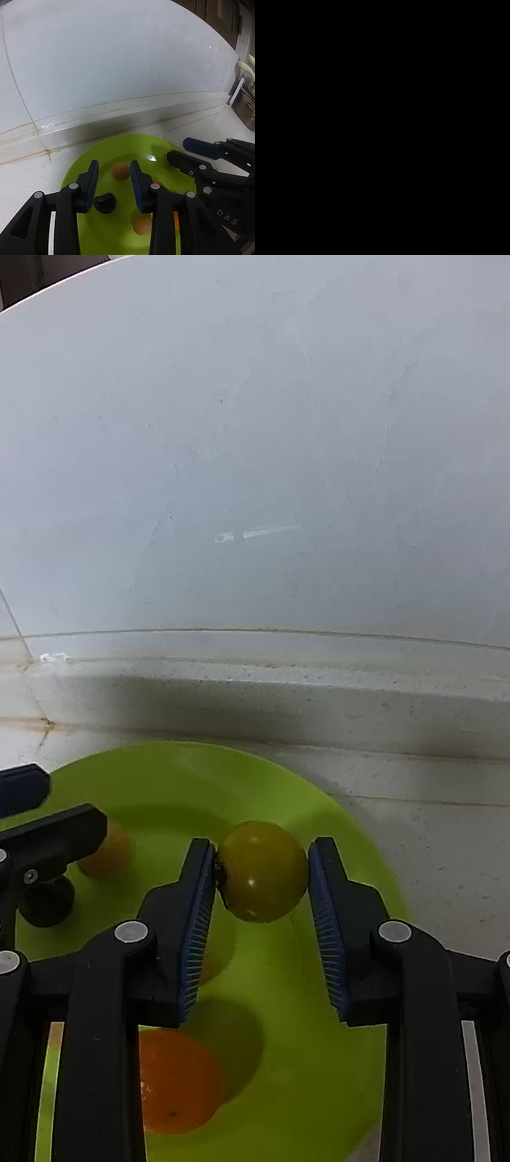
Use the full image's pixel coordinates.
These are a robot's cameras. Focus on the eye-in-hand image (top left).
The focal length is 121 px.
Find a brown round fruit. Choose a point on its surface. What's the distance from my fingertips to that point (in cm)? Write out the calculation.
Where the fingertips would meet: pixel (113, 164), depth ≈ 13.1 cm
Brown round fruit: pixel (121, 171), depth ≈ 16.6 cm
Ahead = object depth - fingertip depth = 16.6 - 13.1 = 3.5 cm
Right of the fingertips ≈ 1.0 cm
Down from the fingertips ≈ 2.0 cm
Total distance = √(ahead² + right² + down²) = √(3.5² + 1.0² + 2.0²) = 4.2 cm
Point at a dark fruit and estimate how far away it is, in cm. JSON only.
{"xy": [105, 203], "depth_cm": 12.4}
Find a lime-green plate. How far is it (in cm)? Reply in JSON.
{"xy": [96, 153], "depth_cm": 17.8}
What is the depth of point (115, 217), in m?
0.129
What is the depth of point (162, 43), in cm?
13.2
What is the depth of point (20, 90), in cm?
11.3
